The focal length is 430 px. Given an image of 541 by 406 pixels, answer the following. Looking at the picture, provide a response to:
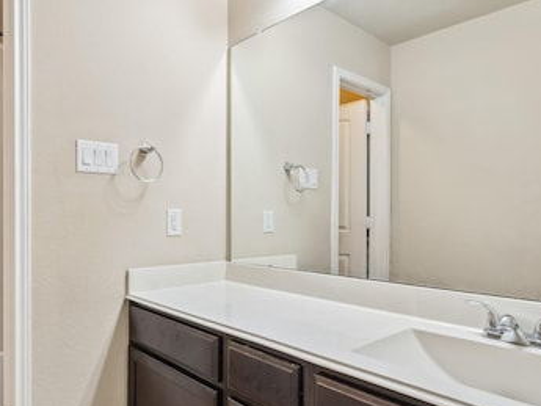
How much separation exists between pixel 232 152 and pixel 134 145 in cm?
52

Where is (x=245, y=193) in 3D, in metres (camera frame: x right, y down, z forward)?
(-0.13, -0.04, 2.06)

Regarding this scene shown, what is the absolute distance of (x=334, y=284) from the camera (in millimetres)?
1680

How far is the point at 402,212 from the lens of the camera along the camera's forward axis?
158 cm

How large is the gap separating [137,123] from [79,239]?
0.54 m

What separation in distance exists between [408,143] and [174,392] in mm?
1185

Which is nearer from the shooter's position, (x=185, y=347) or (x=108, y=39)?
(x=185, y=347)

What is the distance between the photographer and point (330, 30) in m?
1.78

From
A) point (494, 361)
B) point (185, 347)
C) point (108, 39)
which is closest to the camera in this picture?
point (494, 361)

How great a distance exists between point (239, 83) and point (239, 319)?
3.96 ft

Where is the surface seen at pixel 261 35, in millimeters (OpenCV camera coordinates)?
(-59, -763, 2002)

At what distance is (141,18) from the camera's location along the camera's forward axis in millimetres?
1783

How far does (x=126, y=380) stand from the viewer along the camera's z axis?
1686 mm

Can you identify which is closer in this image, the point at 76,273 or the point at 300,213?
the point at 76,273

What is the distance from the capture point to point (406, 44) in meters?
1.58

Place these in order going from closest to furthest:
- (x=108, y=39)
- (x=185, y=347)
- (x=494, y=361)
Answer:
(x=494, y=361)
(x=185, y=347)
(x=108, y=39)

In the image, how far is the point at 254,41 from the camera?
203 cm

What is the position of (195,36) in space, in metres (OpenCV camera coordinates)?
(-0.36, -0.77, 1.99)

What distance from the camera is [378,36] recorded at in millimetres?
1650

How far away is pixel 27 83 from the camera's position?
1416 millimetres

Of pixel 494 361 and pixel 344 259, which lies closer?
pixel 494 361

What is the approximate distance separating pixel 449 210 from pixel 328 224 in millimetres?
471

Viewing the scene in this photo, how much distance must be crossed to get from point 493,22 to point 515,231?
2.03 ft
